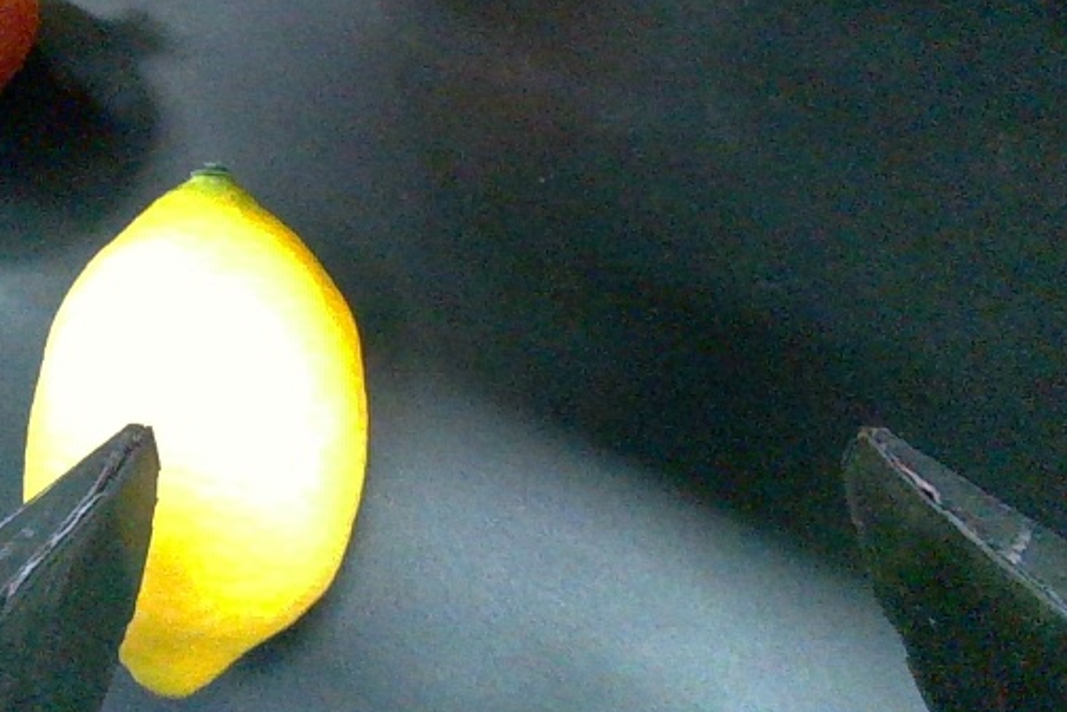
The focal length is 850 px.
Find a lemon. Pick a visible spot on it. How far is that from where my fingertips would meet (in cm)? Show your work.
Where the fingertips would meet: at (489, 458), depth ≈ 10.0 cm
Lemon: at (206, 331), depth ≈ 13.8 cm
Ahead = object depth - fingertip depth = 13.8 - 10.0 = 3.8 cm
Right of the fingertips ≈ -4.3 cm
Down from the fingertips ≈ -1.2 cm
Straight-line distance = √(ahead² + right² + down²) = √(3.8² + (-4.3)² + (-1.2)²) = 5.9 cm
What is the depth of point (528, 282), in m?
0.198
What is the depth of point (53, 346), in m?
0.145
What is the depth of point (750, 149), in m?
0.210
